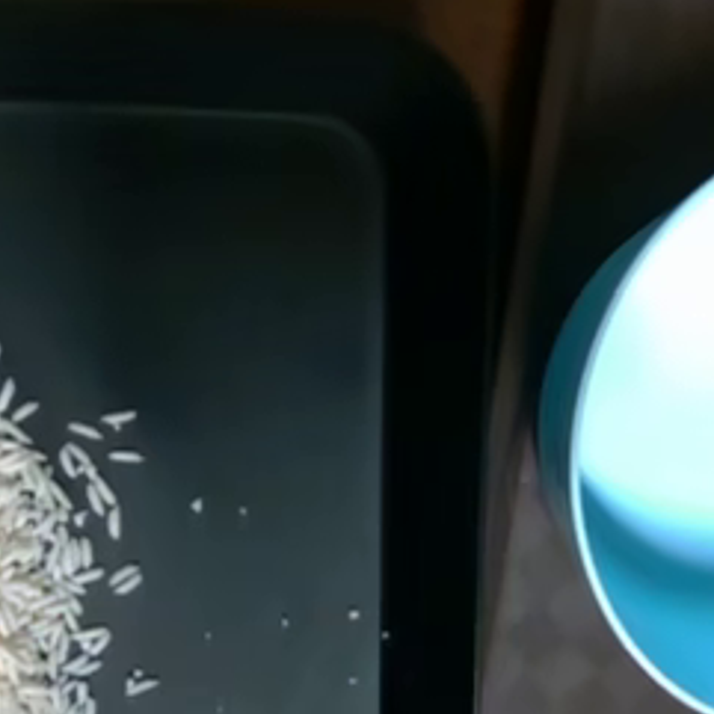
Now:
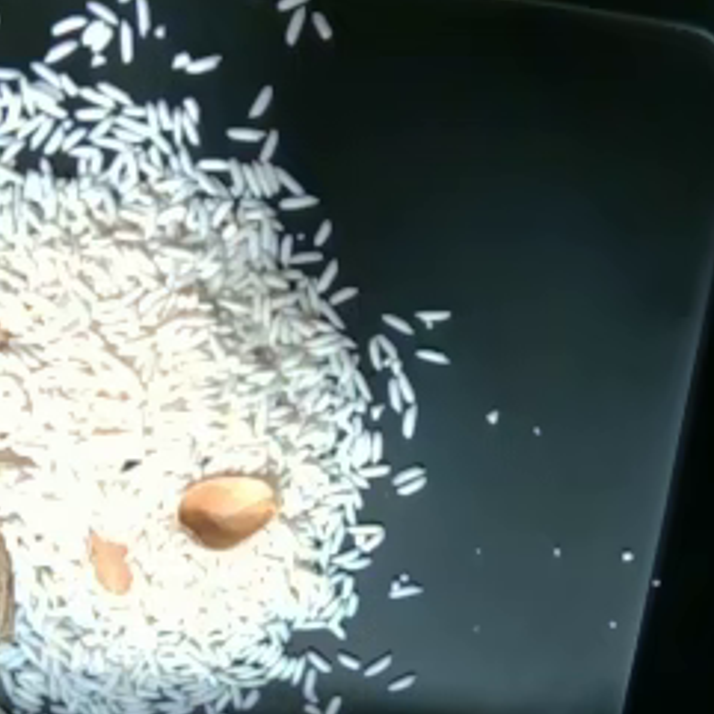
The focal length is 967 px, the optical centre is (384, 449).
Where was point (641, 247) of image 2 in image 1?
[311, 324]
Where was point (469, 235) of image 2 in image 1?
[141, 336]
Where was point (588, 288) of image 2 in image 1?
[267, 370]
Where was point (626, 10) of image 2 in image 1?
[254, 109]
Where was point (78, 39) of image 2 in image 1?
out of view
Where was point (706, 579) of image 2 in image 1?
[422, 626]
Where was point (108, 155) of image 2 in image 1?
out of view
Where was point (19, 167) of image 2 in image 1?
out of view
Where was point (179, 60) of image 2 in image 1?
out of view
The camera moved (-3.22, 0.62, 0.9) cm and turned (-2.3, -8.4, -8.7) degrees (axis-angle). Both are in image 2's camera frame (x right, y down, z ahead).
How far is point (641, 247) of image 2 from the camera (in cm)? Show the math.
In image 1: (311, 324)
Lens distortion: small
Without the rotation = (311, 324) rotated by (2.3, 8.4, 8.7) degrees = (475, 285)
Disparity in x = 475 - 641 = -166 px
Pixels from centre = 475 - 384 = 91 px
Depth = (focal length * move right - pixels from centre * move ahead) / disparity = (967 * (-3.22) - 91 * 0.9) / (-166) = (-3113.74 - 81.9) / (-166) = -3195.64 / (-166) = 19.3 cm
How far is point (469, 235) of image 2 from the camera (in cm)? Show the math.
In image 1: (141, 336)
Lens distortion: small
Without the rotation = (141, 336) rotated by (2.3, 8.4, 8.7) degrees = (308, 275)
Disparity in x = 308 - 469 = -161 px
Pixels from centre = 308 - 384 = -76 px
Depth = (focal length * move right - pixels from centre * move ahead) / disparity = (967 * (-3.22) - (-76) * 0.9) / (-161) = (-3113.74 - (-68.4)) / (-161) = -3045.34 / (-161) = 18.9 cm
